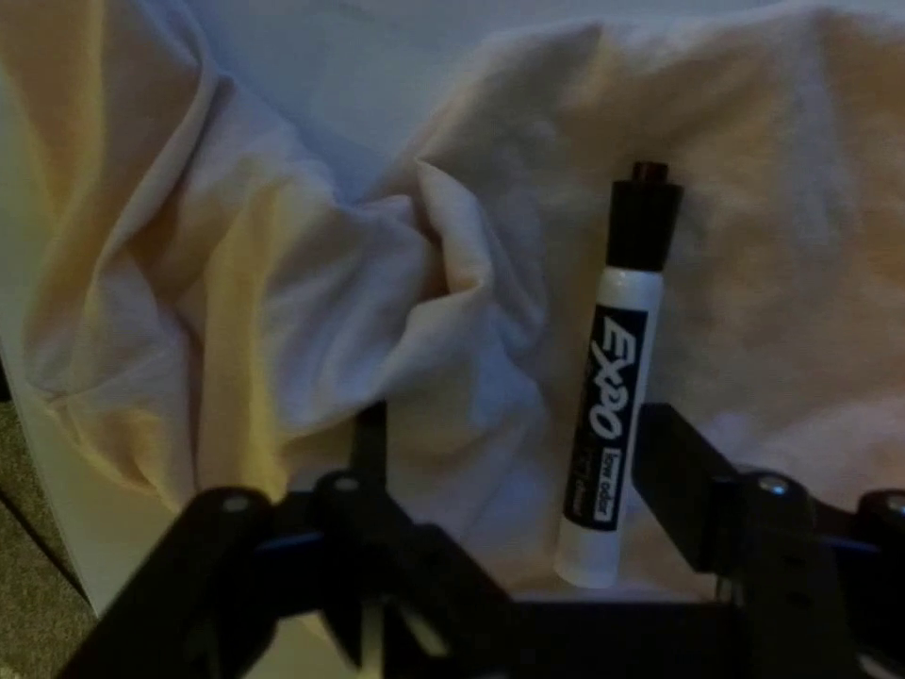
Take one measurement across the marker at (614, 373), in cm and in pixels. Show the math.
Actual size ≈ 1.6 cm
Endpoints: (587, 369), (646, 379)
Size in the image = √((646 - 587)² + (379 - 369)²) = 60 px
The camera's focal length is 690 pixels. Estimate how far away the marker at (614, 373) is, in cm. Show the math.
Distance = focal length · actual size / size in the image = 690 · 1.6 / 60 = 18.4 cm
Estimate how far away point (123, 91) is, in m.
0.177
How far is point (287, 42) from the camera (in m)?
0.193
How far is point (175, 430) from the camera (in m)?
0.201
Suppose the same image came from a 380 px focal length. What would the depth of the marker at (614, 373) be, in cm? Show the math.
Distance = focal length · actual size / size in the image = 380 · 1.6 / 60 = 10.1 cm
